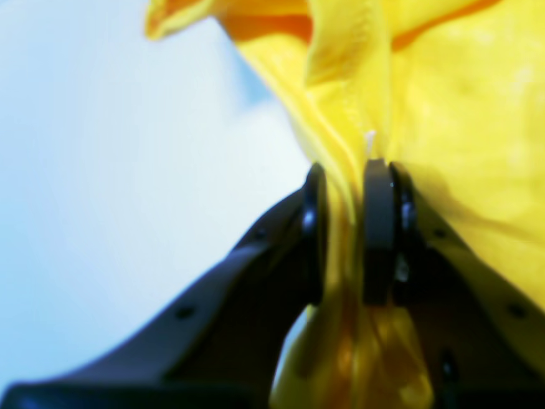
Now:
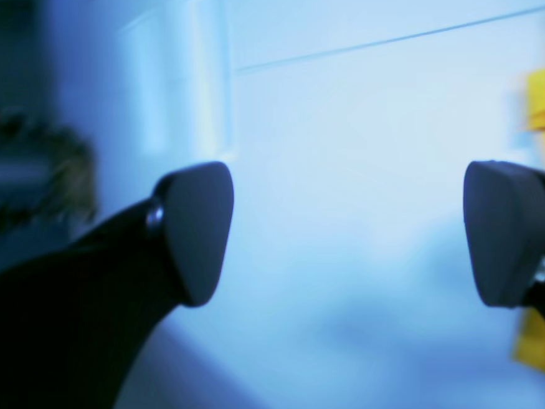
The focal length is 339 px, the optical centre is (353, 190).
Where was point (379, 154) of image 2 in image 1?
[60, 158]
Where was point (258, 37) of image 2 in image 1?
out of view
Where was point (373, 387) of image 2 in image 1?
out of view
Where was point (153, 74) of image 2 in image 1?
out of view
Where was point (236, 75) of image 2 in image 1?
out of view
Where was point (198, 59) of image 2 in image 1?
out of view
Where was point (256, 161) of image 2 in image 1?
out of view
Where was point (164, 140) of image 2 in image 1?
out of view
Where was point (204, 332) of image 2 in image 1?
out of view
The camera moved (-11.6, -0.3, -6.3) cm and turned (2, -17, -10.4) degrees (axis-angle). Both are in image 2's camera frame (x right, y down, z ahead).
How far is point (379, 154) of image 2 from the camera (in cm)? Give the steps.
In image 1: (60, 158)
Lens distortion: small
Corrected for the turn = (60, 158) rotated by (-2, 17, 10.4) degrees = (211, 139)
Parallax in x = 211 − 379 = -168 px
Pixels from centre = 211 − 353 = -142 px
Depth = (focal length × move right − pixels from centre × move ahead) / parallax = (339 × (-11.6) − (-142) × (-6.3)) / (-168) = (-3932.4 − 894.6) / (-168) = -4827 / (-168) = 28.7 cm
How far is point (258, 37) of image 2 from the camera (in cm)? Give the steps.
In image 1: out of view, so can't triangulate
Estimated depth ≈ 34.8 cm
